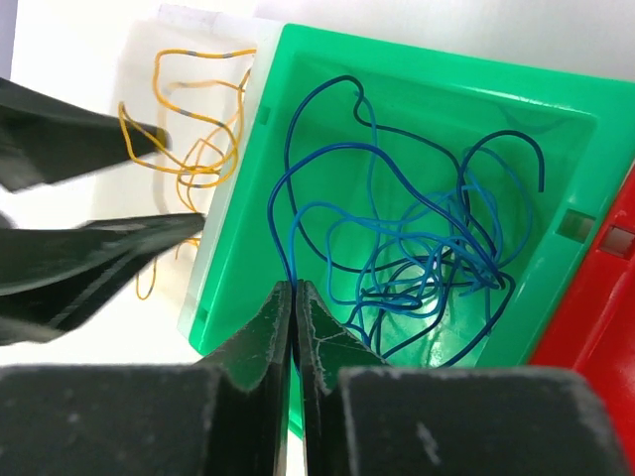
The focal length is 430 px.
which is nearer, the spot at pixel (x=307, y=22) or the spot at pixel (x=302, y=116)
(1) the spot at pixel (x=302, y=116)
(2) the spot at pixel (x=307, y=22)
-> 1
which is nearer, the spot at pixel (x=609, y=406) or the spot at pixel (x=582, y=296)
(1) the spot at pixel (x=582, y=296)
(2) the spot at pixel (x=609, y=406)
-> 1
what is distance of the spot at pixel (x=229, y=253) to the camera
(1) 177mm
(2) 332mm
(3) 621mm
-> 1
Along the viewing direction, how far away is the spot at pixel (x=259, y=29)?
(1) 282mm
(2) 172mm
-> 2
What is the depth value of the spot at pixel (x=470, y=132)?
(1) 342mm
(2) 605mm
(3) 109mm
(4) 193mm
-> 4
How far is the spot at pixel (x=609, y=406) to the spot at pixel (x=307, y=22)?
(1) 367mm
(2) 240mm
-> 2
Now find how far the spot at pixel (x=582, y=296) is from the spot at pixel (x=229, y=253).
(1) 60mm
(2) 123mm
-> 2
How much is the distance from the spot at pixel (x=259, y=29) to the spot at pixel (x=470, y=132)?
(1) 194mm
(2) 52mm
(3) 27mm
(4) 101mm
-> 4
